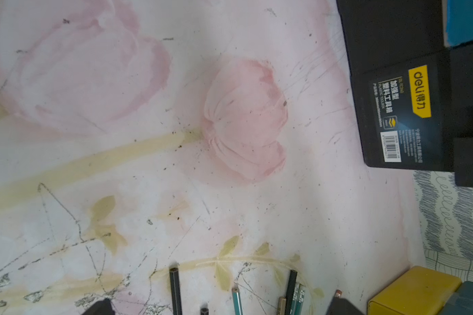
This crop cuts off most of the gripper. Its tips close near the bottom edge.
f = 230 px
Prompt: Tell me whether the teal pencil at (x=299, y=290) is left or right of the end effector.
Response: Right, as far as I can tell.

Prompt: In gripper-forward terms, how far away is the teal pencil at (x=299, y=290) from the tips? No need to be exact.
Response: Approximately 13 centimeters.

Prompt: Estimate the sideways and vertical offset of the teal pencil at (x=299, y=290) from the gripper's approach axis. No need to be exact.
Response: It's 9 centimeters to the right and 15 centimeters down in the gripper's frame.

